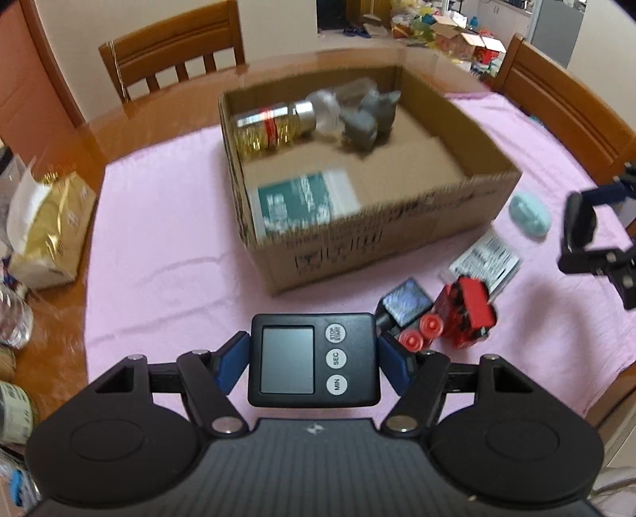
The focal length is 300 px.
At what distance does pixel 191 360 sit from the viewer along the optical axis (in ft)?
0.30

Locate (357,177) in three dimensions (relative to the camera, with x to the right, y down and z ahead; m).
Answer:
(0.044, -0.091, 0.291)

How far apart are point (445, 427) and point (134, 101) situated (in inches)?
26.99

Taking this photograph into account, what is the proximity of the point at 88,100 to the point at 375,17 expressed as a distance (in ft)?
10.55

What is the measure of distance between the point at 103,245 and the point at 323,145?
0.28 m

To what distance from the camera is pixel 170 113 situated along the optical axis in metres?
0.41

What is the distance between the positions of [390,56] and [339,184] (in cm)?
49.8

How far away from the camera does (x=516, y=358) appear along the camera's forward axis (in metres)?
0.21

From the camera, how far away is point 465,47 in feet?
7.04

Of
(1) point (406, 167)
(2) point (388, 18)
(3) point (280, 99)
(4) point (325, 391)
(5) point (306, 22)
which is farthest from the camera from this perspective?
(2) point (388, 18)

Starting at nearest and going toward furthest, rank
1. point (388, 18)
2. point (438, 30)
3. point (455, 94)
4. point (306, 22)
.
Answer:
point (455, 94) → point (306, 22) → point (438, 30) → point (388, 18)

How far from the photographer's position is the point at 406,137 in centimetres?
33.1

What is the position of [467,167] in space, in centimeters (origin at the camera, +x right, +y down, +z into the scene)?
(17.3, -11.3, 28.9)

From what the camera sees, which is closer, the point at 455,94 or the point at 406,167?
the point at 406,167

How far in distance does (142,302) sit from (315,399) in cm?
20.9

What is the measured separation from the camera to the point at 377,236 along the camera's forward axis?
221 millimetres

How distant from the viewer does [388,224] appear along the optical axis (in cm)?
21.2

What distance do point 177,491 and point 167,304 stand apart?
236 mm

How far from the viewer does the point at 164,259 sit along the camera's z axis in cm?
26.8

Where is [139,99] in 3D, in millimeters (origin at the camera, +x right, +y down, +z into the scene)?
(-362, -346, 462)

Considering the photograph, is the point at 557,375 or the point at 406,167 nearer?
the point at 557,375

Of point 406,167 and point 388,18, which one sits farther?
point 388,18

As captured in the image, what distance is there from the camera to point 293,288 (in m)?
0.25
